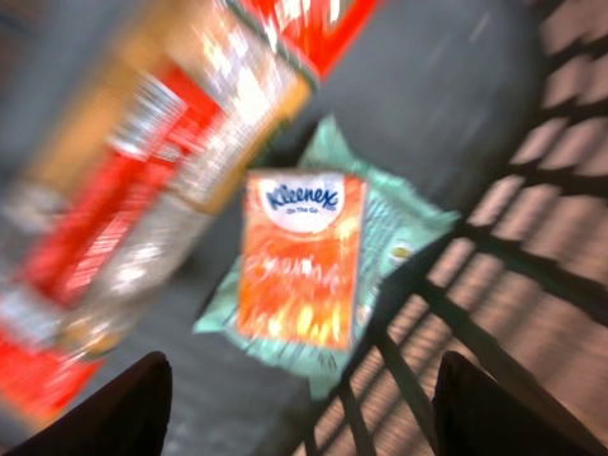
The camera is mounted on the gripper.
1. Measure longest side of the orange Kleenex pack at pixel <304, 207>. I need it in cm.
7.7
2. narrower than 8 centimeters, the orange Kleenex pack at pixel <304, 207>? Yes or no?
Yes
3. Which of these two is further from the camera: the mint-green packet at pixel <405, 223>, the orange Kleenex pack at pixel <304, 207>?
mint-green packet
4. In three-dimensional space, how far apart are the mint-green packet at pixel <405, 223> and the orange Kleenex pack at pixel <304, 207>, in cm?
5.9
